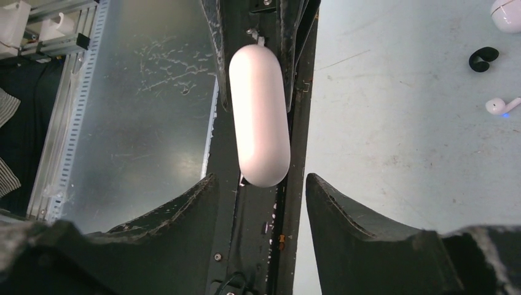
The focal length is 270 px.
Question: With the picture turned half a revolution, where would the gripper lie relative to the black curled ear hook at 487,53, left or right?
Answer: right

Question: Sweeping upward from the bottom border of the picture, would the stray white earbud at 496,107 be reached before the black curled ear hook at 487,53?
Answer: yes

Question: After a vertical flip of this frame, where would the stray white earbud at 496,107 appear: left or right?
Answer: right

